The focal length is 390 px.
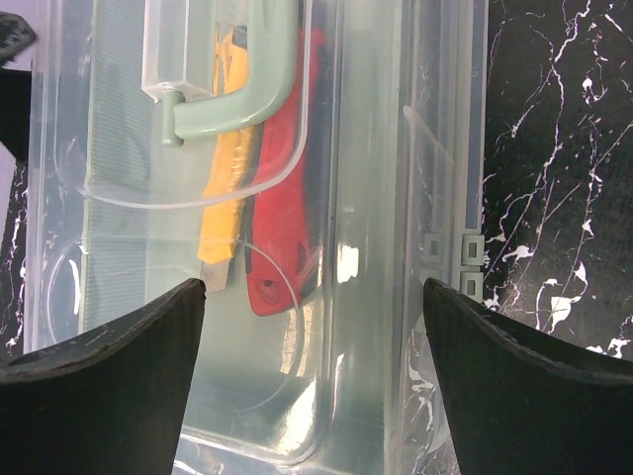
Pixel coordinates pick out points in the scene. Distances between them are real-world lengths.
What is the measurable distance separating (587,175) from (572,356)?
0.260 m

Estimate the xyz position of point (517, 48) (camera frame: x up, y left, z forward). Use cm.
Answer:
(15.1, -15.5, 30.0)

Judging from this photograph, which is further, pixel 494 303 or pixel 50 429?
pixel 494 303

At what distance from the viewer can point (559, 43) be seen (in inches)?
11.39

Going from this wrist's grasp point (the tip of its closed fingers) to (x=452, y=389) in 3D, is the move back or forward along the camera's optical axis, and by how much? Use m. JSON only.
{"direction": "back", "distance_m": 0.031}

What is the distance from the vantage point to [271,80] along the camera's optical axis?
5.45 inches

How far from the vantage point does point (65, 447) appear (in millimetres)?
68

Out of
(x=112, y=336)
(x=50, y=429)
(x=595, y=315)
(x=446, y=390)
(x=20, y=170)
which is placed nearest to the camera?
(x=50, y=429)

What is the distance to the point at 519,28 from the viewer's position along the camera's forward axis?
0.300 m

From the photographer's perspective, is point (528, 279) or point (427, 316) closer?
point (427, 316)

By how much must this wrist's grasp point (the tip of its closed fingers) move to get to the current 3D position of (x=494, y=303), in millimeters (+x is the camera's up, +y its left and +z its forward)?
(-29, -139, 155)

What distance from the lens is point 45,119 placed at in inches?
9.43

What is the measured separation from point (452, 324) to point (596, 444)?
0.189 ft

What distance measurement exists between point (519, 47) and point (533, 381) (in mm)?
309

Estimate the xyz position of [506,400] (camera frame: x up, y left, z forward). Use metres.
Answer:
(-0.035, -0.041, 0.085)

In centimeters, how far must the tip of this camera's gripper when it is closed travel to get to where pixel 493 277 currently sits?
20.8

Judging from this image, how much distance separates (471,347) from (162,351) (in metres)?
0.084

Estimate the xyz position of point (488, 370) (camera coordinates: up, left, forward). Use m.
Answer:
(-0.031, -0.041, 0.094)

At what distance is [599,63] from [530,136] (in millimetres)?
66

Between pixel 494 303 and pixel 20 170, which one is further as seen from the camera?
pixel 20 170

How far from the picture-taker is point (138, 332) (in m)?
0.094

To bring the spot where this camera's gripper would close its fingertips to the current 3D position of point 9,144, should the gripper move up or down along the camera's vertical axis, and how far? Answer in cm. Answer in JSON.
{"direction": "up", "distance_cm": 8.3}

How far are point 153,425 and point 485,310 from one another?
97 mm

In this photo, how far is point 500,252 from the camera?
0.302 m

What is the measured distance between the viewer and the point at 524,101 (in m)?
0.298

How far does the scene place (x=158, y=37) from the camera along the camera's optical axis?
0.499 feet

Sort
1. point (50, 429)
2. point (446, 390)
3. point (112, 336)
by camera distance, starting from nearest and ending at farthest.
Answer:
point (50, 429)
point (112, 336)
point (446, 390)
